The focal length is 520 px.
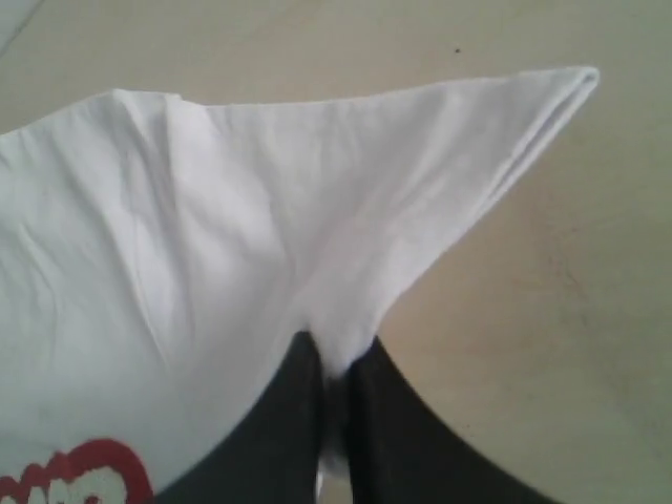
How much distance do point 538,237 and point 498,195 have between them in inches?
0.67

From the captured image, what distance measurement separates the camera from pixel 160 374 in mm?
221

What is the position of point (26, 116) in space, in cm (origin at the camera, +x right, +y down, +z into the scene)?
(-18.1, -6.6, 30.8)

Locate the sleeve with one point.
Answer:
[347,210]

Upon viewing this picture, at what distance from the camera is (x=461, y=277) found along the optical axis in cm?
16.3

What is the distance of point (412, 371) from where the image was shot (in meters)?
0.171

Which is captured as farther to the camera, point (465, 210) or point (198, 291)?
point (198, 291)

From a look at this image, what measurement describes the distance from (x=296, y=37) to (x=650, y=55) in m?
0.121

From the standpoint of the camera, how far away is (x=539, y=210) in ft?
0.494

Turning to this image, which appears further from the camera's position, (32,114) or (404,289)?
(32,114)

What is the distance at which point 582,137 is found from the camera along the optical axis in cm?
14.5

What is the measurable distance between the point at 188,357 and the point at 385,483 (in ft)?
0.551

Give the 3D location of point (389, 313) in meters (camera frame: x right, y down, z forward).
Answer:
(0.019, 0.029, 0.175)

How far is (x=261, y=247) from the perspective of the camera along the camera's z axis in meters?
0.201

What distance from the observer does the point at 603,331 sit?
0.141m

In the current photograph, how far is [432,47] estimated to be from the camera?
6.72 inches

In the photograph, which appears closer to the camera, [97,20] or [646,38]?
[646,38]

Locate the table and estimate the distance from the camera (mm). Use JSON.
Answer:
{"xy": [546, 336], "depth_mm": 149}

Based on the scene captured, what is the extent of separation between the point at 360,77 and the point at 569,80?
0.070 meters
